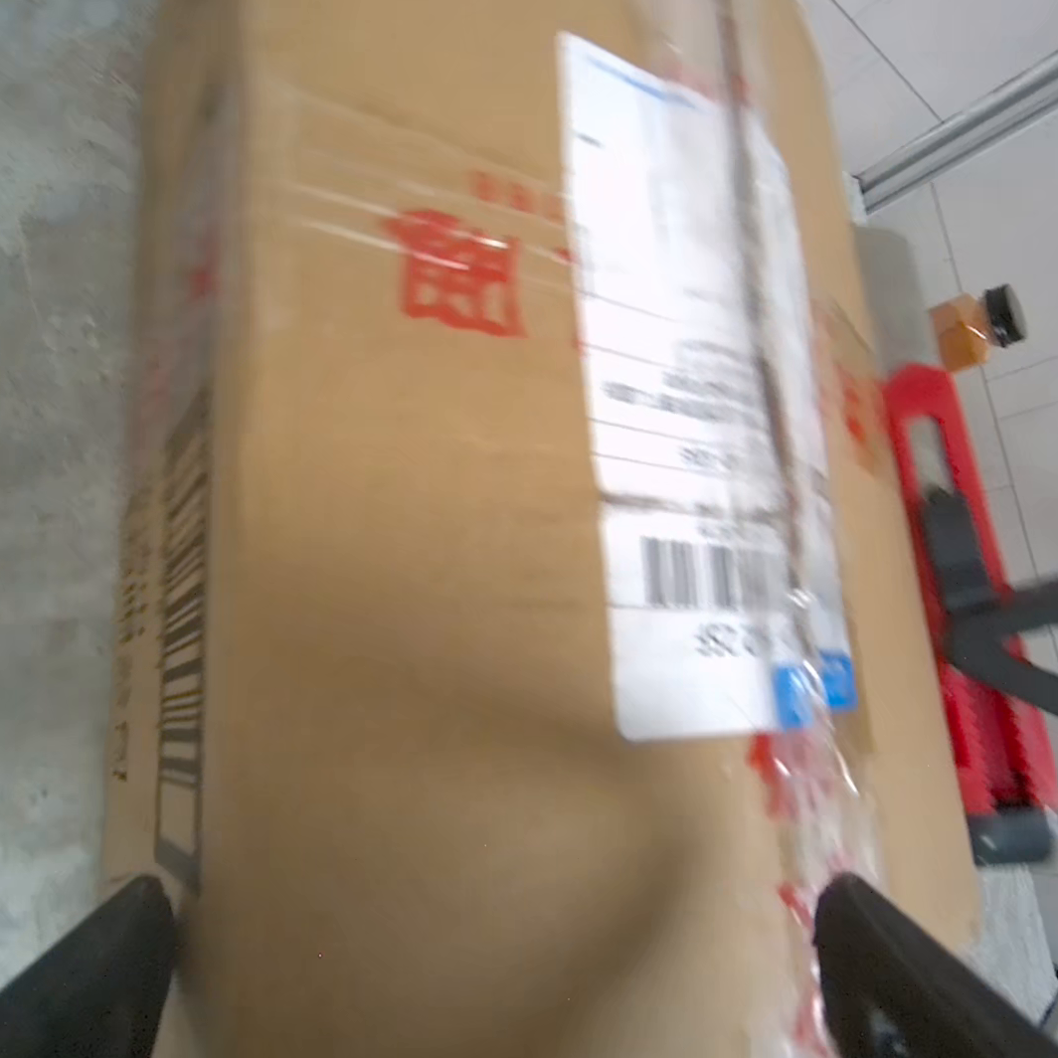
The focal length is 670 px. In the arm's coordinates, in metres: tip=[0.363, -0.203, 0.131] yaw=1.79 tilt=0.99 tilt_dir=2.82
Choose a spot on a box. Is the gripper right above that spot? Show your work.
Box: pixel (474, 889)
Where the gripper would land: (485, 915)
Offset right in the image ≈ -0.005 m
Offset up in the image ≈ 0.004 m
Image right, in the arm's axes = (cos(yaw), sin(yaw)) = (cos(1.79), sin(1.79)) = (-0.217, 0.976)
Image up, in the arm's axes = (-sin(yaw), cos(yaw)) = (-0.976, -0.217)
Move = offset right · image right + offset up · image up = -0.005 · (-0.217, 0.976) + 0.004 · (-0.976, -0.217) = (-0.003, -0.006) m
New position = tip + move = (0.363, -0.203) + (-0.003, -0.006) = (0.360, -0.209) m
Length of the move = √((-0.003)² + (-0.006)²) = 0.007 m
Lined up (within 0.02 m)? 0.007 < 0.02, so yes
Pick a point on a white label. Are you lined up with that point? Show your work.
White label: pixel (706, 652)
Where the gripper would land: (485, 915)
Offset right in the image ≈ 0.035 m
Offset up in the image ≈ 0.035 m
Image right, in the arm's axes = (cos(yaw), sin(yaw)) = (cos(1.79), sin(1.79)) = (-0.217, 0.976)
Image up, in the arm's axes = (-sin(yaw), cos(yaw)) = (-0.976, -0.217)
Move = offset right · image right + offset up · image up = 0.035 · (-0.217, 0.976) + 0.035 · (-0.976, -0.217) = (-0.042, 0.027) m
New position = tip + move = (0.363, -0.203) + (-0.042, 0.027) = (0.321, -0.176) m
Length of the move = √((-0.042)² + 0.027²) = 0.050 m
Lined up (within 0.02 m)? 0.050 ≥ 0.02, so no
